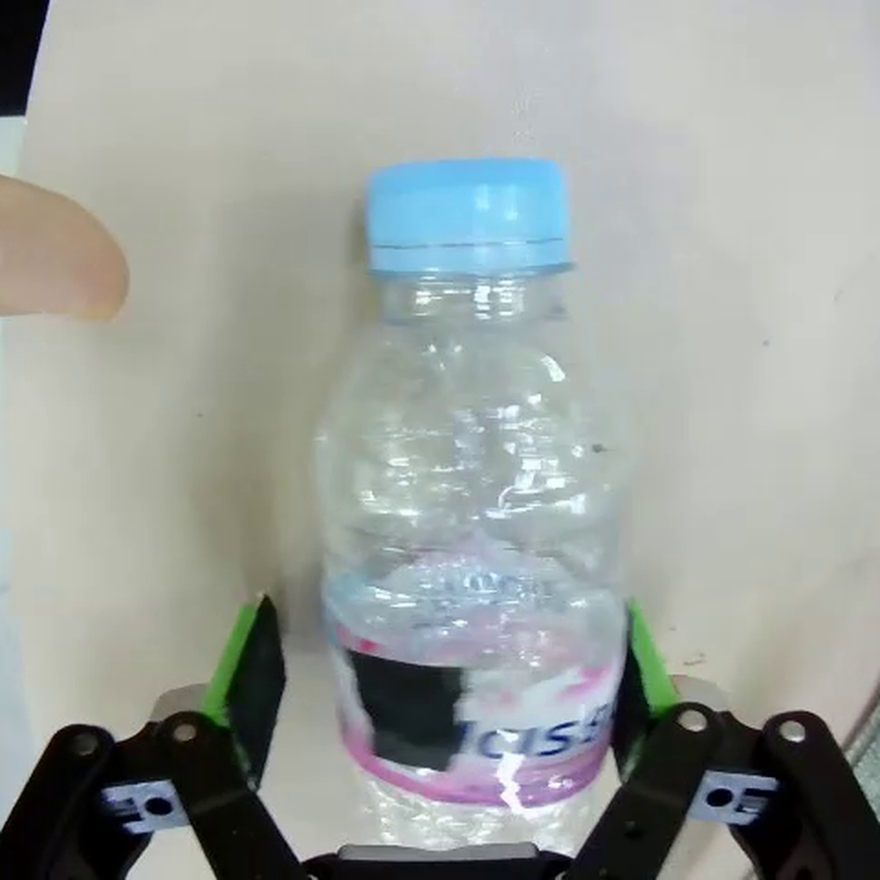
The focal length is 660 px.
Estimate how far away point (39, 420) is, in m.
0.133
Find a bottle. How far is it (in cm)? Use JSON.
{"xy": [473, 462], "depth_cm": 10.1}
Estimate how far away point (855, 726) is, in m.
0.179
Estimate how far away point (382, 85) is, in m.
0.113
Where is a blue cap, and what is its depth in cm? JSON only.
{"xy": [461, 215], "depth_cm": 9.5}
